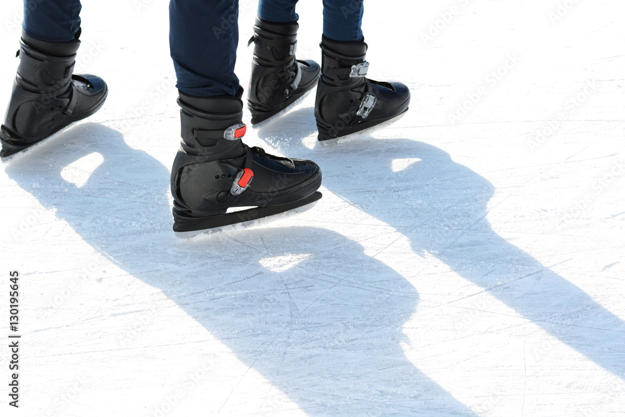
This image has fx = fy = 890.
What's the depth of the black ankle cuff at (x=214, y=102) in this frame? around 1.59 metres
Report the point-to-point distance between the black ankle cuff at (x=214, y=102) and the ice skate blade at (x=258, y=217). around 0.27 metres
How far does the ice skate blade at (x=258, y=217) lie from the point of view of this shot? around 1.75 metres
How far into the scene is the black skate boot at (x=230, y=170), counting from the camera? around 1.67 metres
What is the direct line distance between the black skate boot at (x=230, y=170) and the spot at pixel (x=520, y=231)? around 0.58 metres
